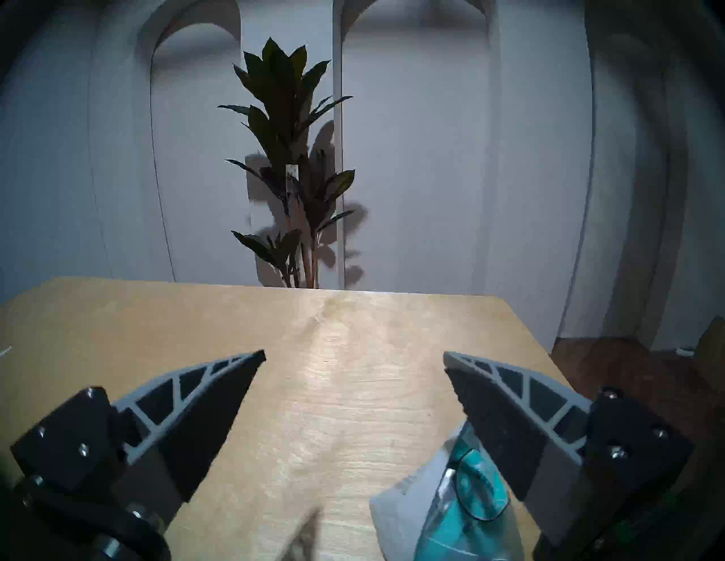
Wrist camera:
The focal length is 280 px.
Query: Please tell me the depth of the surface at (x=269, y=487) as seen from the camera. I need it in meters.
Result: Depth: 0.186m.
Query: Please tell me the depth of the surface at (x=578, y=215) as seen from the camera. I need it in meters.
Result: Depth: 1.276m.
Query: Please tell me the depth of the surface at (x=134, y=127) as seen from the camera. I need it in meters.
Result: Depth: 1.448m.
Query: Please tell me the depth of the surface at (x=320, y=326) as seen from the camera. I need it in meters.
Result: Depth: 0.413m.
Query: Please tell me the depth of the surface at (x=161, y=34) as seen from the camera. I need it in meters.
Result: Depth: 1.367m.
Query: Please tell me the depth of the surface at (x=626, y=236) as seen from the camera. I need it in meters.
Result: Depth: 1.418m.
